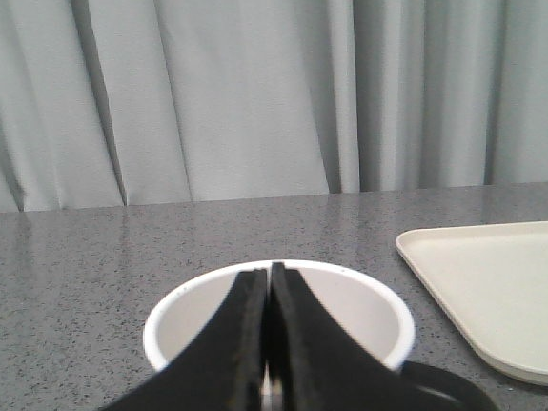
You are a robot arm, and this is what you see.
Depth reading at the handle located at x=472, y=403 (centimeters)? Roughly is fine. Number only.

23

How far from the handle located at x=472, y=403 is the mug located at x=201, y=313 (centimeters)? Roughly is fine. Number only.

14

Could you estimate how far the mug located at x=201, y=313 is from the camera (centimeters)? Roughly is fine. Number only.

20

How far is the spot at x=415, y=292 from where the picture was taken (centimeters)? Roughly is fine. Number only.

37

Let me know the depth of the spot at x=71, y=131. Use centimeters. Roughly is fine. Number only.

60

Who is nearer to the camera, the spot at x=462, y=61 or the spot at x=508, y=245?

spot at x=508, y=245

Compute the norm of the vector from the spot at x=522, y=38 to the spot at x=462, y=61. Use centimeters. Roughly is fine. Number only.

9

